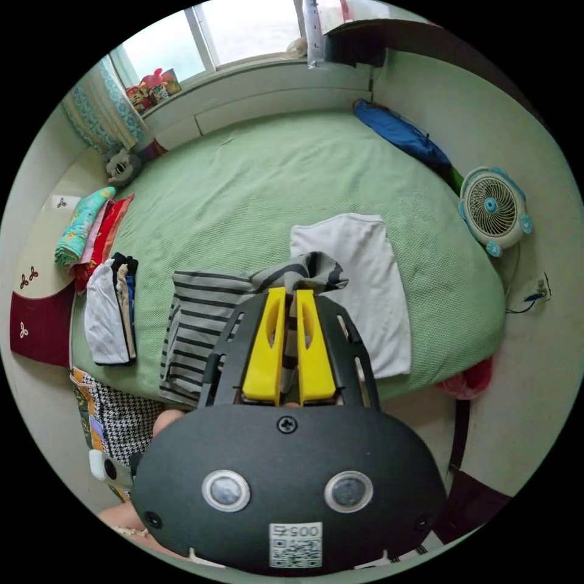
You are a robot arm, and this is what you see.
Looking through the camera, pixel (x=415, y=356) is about 32.1 cm away.
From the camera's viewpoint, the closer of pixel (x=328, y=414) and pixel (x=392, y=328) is pixel (x=328, y=414).
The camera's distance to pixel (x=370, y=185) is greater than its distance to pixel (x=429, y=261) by 10.0 cm.
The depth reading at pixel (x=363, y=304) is 33.5 cm.
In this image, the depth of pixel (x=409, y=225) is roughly 40.3 cm.
